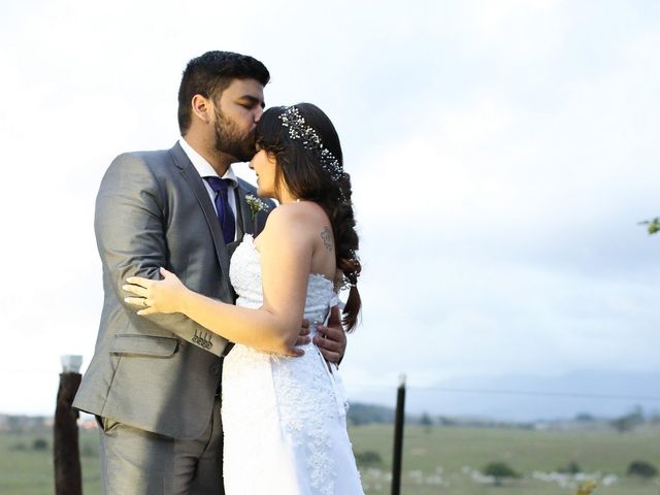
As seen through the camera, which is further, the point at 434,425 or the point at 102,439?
the point at 434,425

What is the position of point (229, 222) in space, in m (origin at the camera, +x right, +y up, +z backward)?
(-0.35, 0.09, -3.87)

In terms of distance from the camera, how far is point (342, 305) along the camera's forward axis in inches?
151

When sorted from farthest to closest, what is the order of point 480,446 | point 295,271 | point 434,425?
point 480,446 → point 434,425 → point 295,271

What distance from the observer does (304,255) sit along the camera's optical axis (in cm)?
332

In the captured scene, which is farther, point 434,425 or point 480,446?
point 480,446

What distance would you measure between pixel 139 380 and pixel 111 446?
25cm

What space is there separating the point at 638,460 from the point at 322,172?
837 centimetres

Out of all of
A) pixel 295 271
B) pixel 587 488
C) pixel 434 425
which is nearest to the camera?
pixel 295 271

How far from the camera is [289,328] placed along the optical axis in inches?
130

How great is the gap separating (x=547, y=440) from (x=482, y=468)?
3.73ft

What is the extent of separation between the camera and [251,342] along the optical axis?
3.31 meters

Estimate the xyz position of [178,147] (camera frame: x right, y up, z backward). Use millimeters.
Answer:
(-523, 344, -3865)

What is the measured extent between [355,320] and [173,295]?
0.78 metres

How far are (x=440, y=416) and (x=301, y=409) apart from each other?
720 cm

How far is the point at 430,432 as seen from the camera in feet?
36.1

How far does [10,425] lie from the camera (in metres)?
9.21

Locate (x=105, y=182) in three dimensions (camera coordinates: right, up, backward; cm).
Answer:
(-75, 22, -375)

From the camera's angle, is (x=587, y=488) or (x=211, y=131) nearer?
(x=211, y=131)

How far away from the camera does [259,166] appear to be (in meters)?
3.58

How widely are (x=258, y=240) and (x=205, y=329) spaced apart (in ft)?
1.04

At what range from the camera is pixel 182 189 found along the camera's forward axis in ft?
12.2

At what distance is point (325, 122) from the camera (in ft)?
11.8
